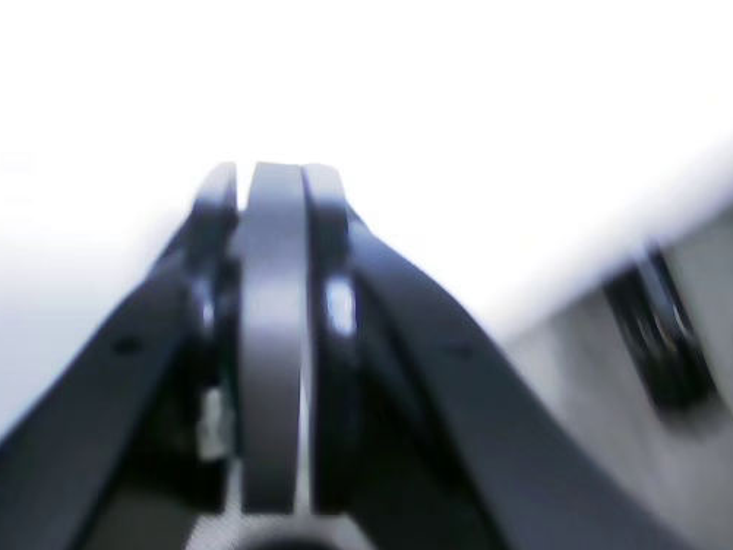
Which of the point at column 594, row 47 and the point at column 286, row 324 is at the greater distance from the camera?
[A] the point at column 286, row 324
[B] the point at column 594, row 47
[B]
Which of the point at column 186, row 16 and the point at column 114, row 481 is at the greater distance from the camera?
[A] the point at column 186, row 16
[B] the point at column 114, row 481
[A]
Find the distance between the point at column 331, row 116 and the camera.
[A] 188 mm
[B] 297 mm
[A]
Quick one: depth of the point at column 363, row 2?
[A] 334 mm
[B] 192 mm
[C] 110 mm
[B]
From the point at column 331, row 116, how far is the point at column 186, row 16?
[A] 39 mm
[B] 10 mm
[C] 19 mm
[D] 5 mm
[A]
Depth to the point at column 84, row 100, please.
[A] 168 mm
[B] 89 mm
[A]
